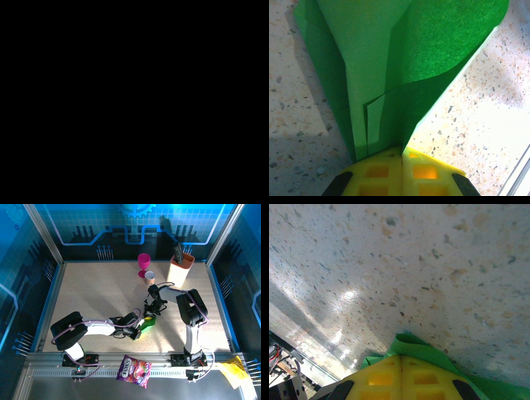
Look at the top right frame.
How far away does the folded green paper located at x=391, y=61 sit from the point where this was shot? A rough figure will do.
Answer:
9 cm
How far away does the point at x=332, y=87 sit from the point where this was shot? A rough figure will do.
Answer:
8 cm
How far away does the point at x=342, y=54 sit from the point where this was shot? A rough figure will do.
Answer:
8 cm
